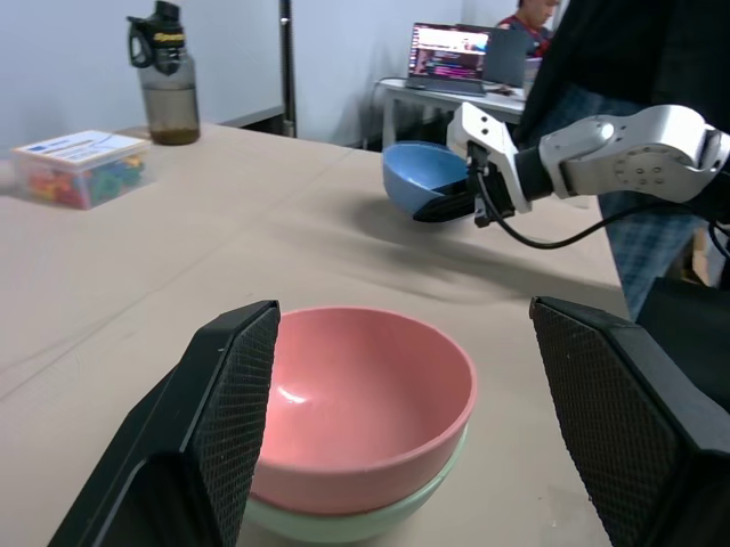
depth diff the surface at (605, 55) - the surface at (45, 376) (millimetres): 524
depth diff the surface at (549, 58) - the surface at (424, 383) (millimetres): 607
depth diff the surface at (87, 389) - the surface at (591, 317) (millimetres): 205
depth to the surface at (219, 448) (millimetres): 65
